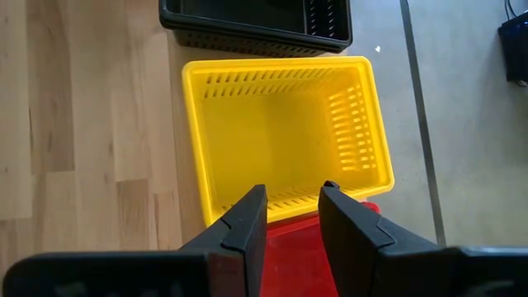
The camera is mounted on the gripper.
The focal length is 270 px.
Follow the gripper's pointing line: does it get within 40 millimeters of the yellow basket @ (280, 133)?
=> yep
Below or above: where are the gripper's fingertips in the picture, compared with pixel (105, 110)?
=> below
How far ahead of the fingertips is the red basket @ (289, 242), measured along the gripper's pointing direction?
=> approximately 11.2 centimeters
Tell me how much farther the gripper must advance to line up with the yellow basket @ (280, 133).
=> approximately 16.5 centimeters
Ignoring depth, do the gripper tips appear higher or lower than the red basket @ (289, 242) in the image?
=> higher
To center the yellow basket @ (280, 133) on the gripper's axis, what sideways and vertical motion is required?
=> 0.2 centimeters to the right and 2.5 centimeters down
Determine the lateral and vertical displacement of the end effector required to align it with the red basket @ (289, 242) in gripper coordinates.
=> 0.9 centimeters to the right and 11.8 centimeters down
